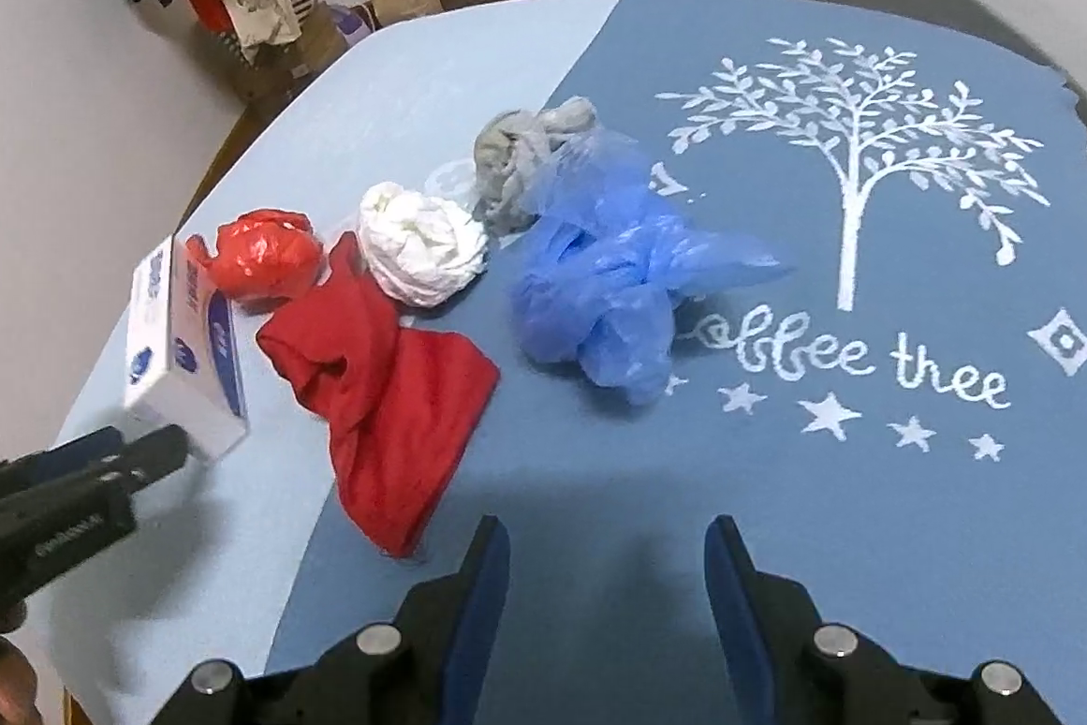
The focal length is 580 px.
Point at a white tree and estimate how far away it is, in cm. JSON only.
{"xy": [857, 106], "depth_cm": 25.7}
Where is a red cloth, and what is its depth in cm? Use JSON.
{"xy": [399, 398], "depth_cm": 19.3}
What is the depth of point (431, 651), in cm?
7.5
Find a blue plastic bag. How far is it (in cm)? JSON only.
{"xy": [612, 254], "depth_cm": 16.9}
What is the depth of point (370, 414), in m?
0.187
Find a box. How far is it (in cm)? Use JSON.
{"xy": [181, 334], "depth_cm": 19.7}
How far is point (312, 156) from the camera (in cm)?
33.3
